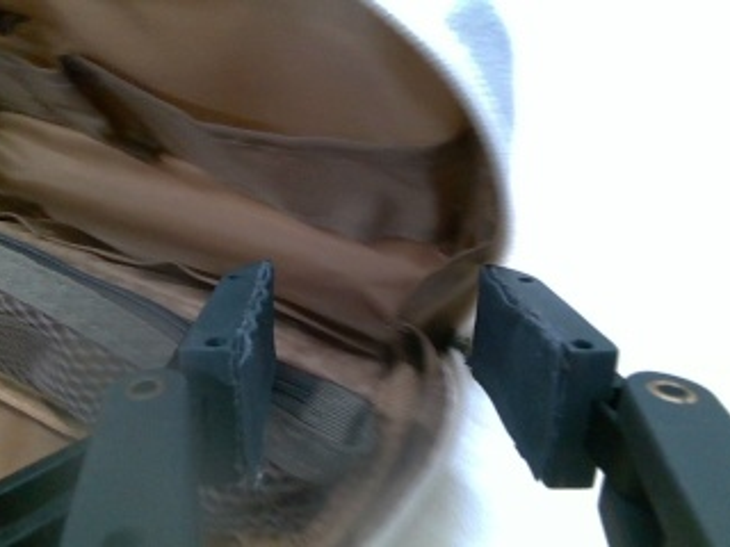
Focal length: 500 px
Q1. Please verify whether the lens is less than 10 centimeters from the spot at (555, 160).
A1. No.

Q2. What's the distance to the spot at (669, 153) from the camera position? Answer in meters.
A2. 0.214

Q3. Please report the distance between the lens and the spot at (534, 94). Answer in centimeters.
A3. 23.9

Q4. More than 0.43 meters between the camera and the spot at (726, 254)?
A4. No.

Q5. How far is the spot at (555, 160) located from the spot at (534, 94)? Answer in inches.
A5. 1.8

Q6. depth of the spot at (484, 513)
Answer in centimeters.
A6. 13.1

